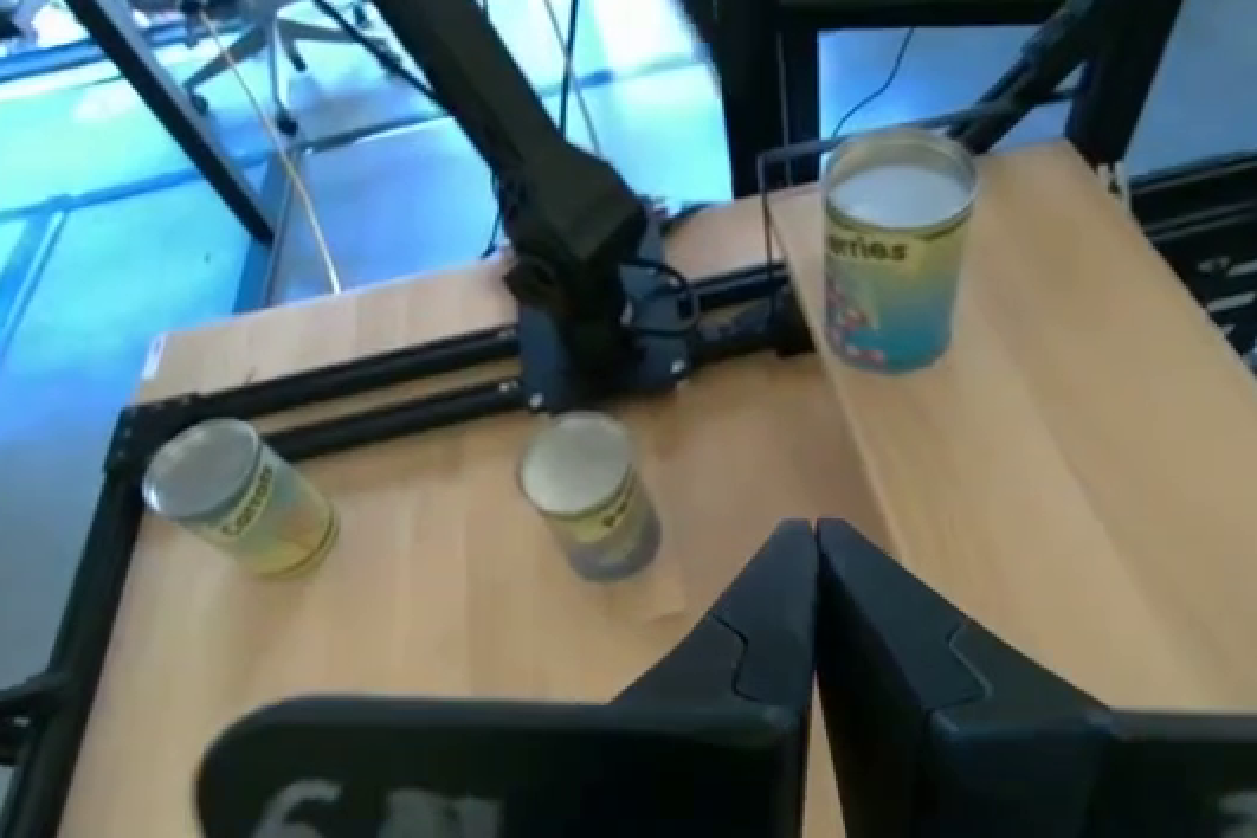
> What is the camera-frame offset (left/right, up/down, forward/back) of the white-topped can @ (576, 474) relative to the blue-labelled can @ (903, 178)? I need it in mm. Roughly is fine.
Left by 167 mm; down by 141 mm; forward by 89 mm
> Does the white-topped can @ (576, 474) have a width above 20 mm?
Yep
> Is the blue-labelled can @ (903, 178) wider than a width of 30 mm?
Yep
